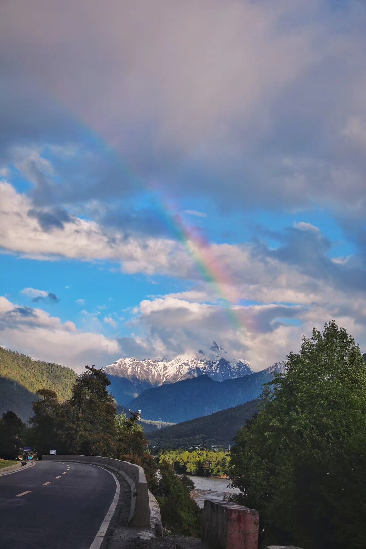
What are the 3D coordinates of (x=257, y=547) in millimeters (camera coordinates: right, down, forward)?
(1116, 4119, 7371)

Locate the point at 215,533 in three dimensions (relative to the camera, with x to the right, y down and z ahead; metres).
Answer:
(0.54, 4.29, 8.10)

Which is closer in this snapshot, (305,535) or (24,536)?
(24,536)

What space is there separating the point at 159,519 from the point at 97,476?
18.4 m

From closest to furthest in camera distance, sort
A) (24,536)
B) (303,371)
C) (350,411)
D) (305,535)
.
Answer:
(24,536) → (305,535) → (350,411) → (303,371)

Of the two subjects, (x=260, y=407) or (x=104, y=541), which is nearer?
(x=104, y=541)

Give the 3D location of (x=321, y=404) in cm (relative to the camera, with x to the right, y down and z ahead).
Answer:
(1129, 1063, 4000)

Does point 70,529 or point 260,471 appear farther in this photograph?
point 260,471

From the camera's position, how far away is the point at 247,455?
5362cm

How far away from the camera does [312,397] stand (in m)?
41.8

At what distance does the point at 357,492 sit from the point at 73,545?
15.9 m

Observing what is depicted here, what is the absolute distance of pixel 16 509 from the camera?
13.6m

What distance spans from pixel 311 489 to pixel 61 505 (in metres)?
16.7

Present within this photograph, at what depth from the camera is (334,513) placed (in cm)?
2344

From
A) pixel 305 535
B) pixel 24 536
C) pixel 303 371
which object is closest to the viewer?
pixel 24 536

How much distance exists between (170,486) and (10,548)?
220ft

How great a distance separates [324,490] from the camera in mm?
23734

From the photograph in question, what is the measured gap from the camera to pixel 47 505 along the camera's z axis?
592 inches

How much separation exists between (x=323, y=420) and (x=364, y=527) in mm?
18868

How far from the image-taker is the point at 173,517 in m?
60.6

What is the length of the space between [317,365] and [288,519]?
1955 centimetres

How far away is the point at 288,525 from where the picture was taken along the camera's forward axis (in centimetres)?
2848

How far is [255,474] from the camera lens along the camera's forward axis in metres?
49.7
